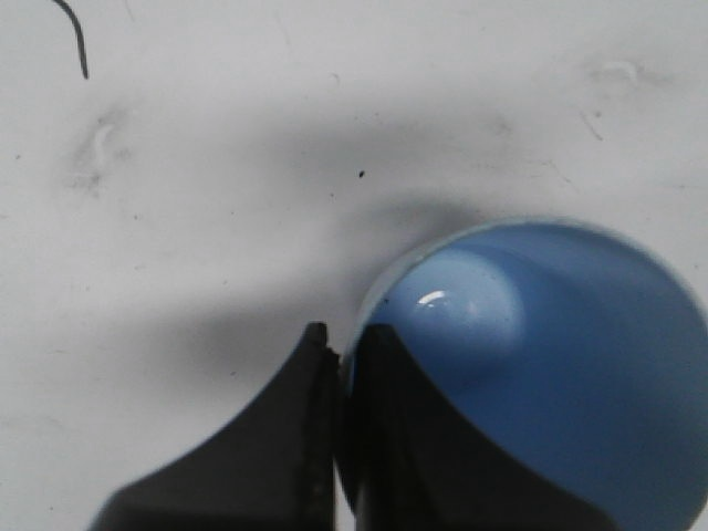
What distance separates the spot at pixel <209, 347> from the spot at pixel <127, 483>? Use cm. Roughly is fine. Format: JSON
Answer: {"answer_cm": 5}
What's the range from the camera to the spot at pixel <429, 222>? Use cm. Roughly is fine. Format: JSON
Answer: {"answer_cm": 18}
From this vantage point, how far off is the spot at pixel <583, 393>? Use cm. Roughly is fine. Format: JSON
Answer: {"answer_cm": 15}
